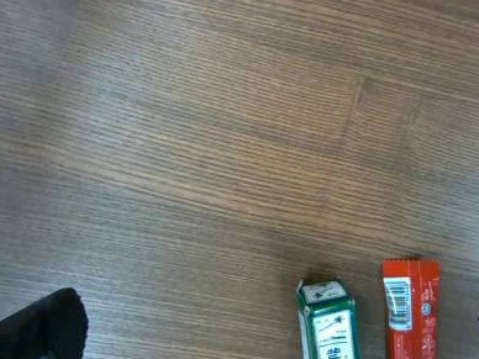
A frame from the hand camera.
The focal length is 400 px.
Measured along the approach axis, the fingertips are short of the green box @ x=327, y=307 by 3.7 inches.
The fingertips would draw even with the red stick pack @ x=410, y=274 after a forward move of 4.8 inches.
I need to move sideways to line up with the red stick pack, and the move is 3.0 inches right.
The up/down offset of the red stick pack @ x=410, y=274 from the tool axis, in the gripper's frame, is 3.7 inches down.
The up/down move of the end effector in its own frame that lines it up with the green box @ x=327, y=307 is 3.7 inches down.
